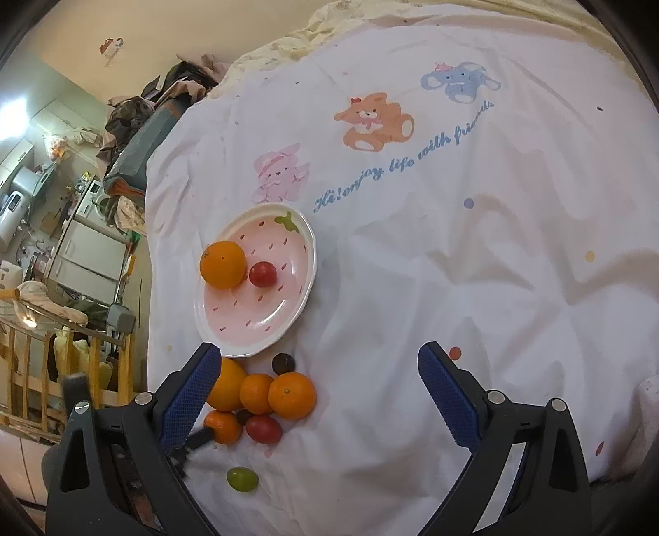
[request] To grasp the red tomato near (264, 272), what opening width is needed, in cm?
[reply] roughly 3.3 cm
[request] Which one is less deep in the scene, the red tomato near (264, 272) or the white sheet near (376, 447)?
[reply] Pretty sure it's the white sheet.
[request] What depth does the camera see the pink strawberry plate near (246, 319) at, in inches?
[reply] It's about 11.8 in away.
